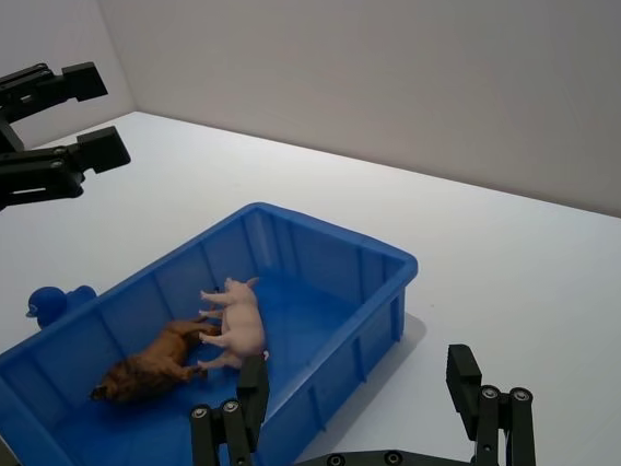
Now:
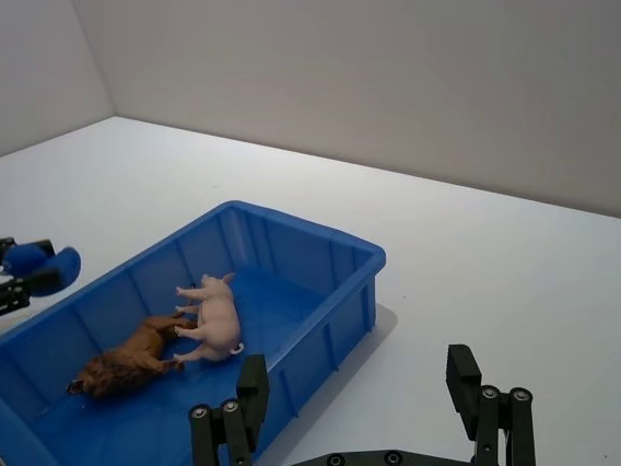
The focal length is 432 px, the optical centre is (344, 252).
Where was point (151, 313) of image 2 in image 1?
[174, 317]
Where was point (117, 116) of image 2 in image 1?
[138, 111]
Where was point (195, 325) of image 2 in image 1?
[219, 331]
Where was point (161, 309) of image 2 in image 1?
[184, 313]
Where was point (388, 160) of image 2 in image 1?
[414, 161]
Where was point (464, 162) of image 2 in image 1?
[493, 165]
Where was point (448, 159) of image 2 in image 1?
[477, 161]
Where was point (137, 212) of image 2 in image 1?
[159, 211]
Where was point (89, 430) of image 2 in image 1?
[111, 437]
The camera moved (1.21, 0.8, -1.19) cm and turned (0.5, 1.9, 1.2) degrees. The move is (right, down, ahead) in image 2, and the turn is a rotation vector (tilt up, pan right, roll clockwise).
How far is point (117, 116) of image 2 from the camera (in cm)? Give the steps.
Match in image 1: (138, 111)
Lens distortion: small
With the camera's turn undone = (138, 111) rotated by (-0.5, -1.9, -1.2) degrees = (118, 117)
Disparity in x = 118 - 117 = 1 px, too small to triangulate
Depth ≈ 90.8 cm
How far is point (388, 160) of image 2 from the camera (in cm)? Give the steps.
Match in image 1: (414, 161)
Lens distortion: small
With the camera's turn undone = (414, 161) rotated by (-0.5, -1.9, -1.2) degrees = (397, 164)
Disparity in x = 397 - 388 = 9 px, too small to triangulate
Depth ≈ 59.9 cm
